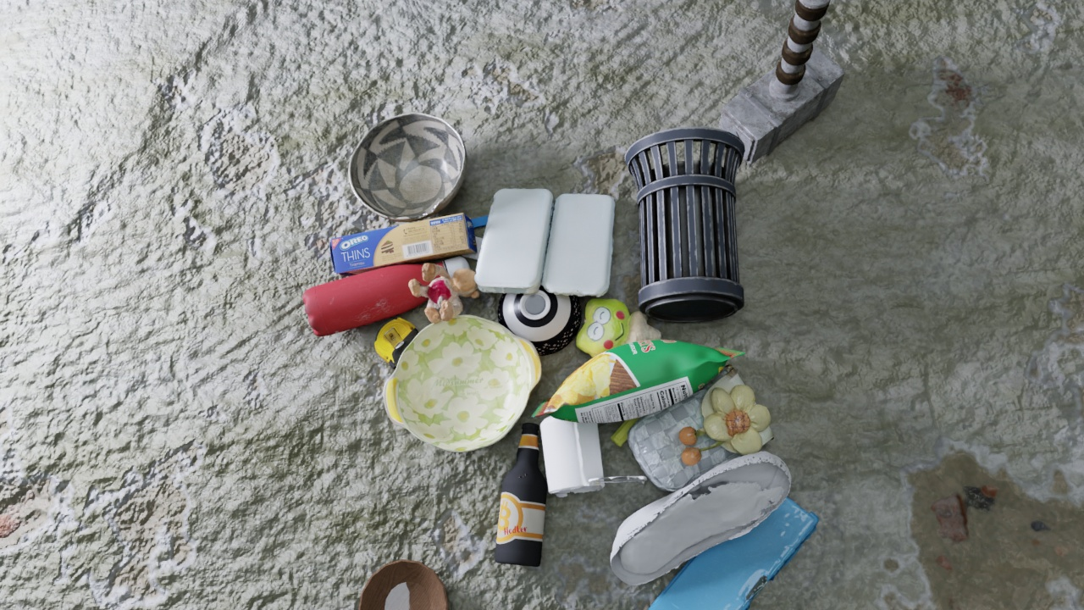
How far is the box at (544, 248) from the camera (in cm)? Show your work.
Edges: (481, 242), (612, 242)
Physical size across the line of sight: about 18.7 cm
Apparent size = 612 - 481 = 131 px
Focal length: about 780 px
Depth = focal length * physical size / apparent size = 780 * 18.7 / 131 = 111.3 cm
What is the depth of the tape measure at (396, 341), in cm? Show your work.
Edges: (408, 321), (382, 359)
Physical size across the line of sight: about 6.6 cm
Apparent size = sqrt((408 - 382)^2 + (359 - 321)^2) = 46 px
Depth = focal length * physical size / apparent size = 780 * 6.6 / 46 = 111.9 cm
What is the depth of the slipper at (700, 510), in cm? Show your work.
Edges: (610, 561), (789, 470)
Physical size across the line of sight: about 24.6 cm
Apparent size = sqrt((789 - 610)^2 + (561 - 470)^2) = 201 px
Depth = focal length * physical size / apparent size = 780 * 24.6 / 201 = 95.5 cm
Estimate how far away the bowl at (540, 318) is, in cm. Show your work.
Edges: (498, 319), (582, 319)
Physical size across the line of sight: about 11.9 cm
Apparent size = 582 - 498 = 84 px
Depth = focal length * physical size / apparent size = 780 * 11.9 / 84 = 110.5 cm
